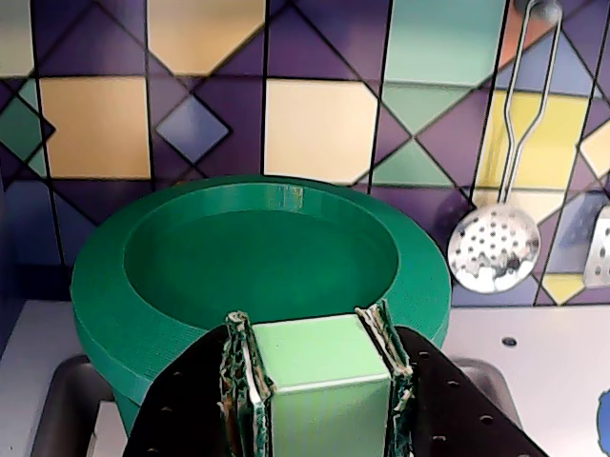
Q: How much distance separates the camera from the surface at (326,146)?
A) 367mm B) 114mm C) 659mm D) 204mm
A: A
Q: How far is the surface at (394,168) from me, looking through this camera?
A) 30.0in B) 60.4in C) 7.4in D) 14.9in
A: D
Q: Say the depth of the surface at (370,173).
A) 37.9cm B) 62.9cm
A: A
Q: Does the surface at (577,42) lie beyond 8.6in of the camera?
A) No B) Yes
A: B
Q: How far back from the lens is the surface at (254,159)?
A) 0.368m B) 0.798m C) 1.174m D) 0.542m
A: A
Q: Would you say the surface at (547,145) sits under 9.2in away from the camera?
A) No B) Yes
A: A
